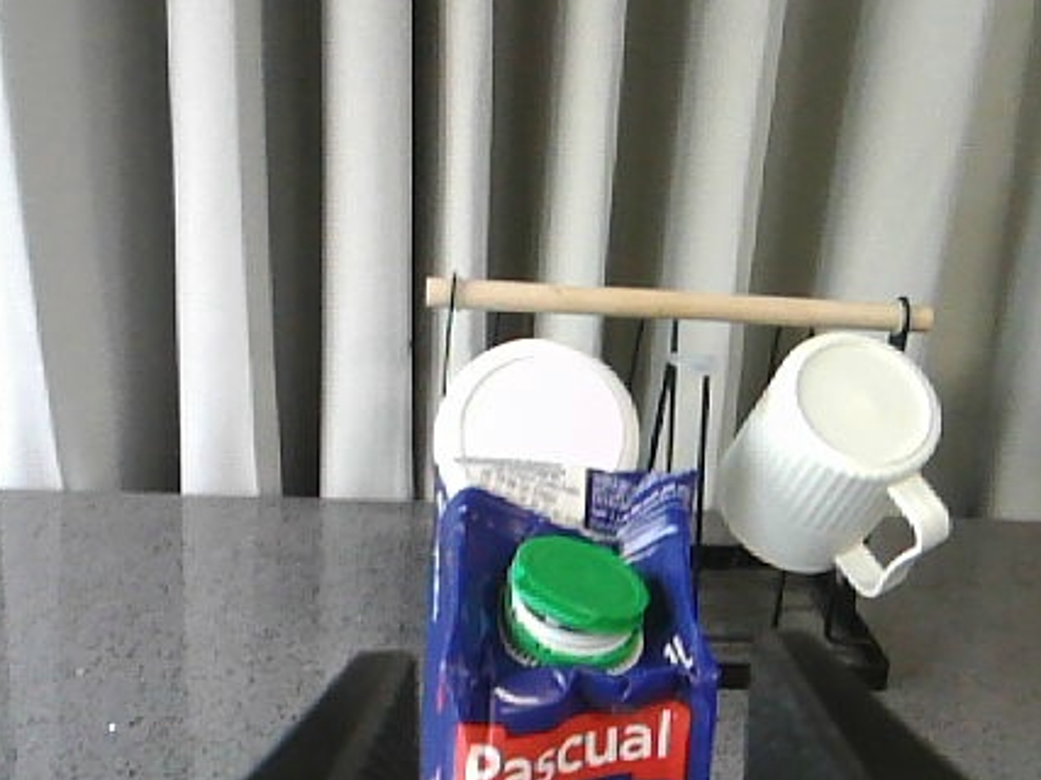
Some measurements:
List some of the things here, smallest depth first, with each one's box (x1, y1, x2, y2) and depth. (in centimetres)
1. white mug: [432, 339, 639, 495]; 49.6 cm
2. white mug: [717, 332, 951, 597]; 51.1 cm

